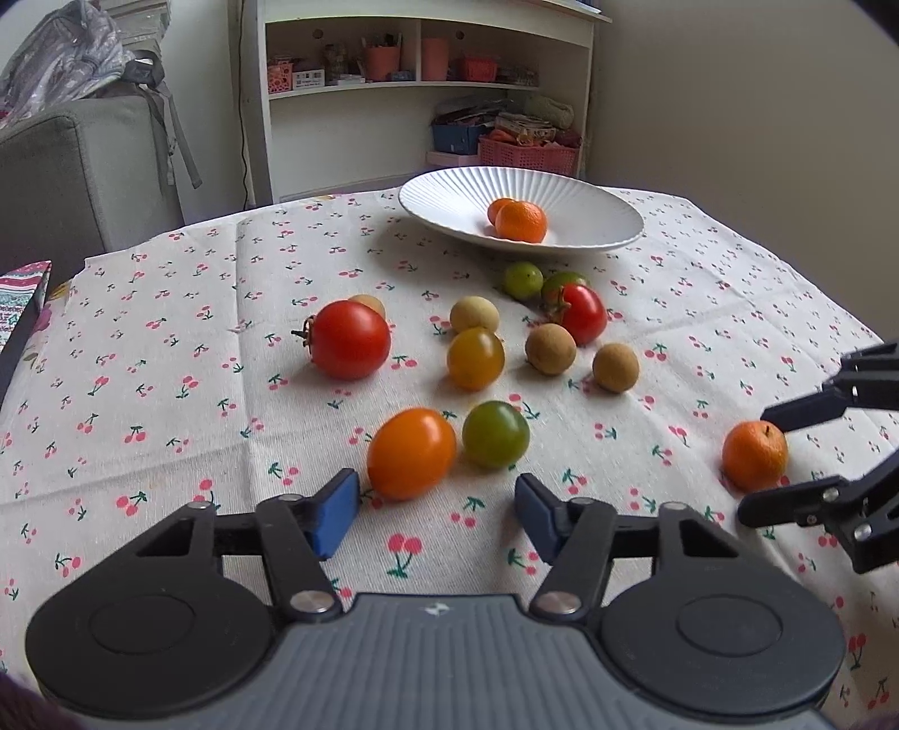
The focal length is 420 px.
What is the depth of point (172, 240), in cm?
33.9
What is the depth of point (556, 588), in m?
0.06
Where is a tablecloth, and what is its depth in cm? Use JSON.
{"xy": [168, 393], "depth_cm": 19.8}
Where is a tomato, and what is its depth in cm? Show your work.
Position in the image: (349, 340)
Edges: (310, 354), (388, 325)
Size in the image = √((388 - 310)² + (354 - 325)²) = 83 px
Actual size ≈ 4.1 cm
Depth = focal length × actual size / size in the image = 420 × 4.1 / 83 = 20.7 cm
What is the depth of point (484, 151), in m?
1.17
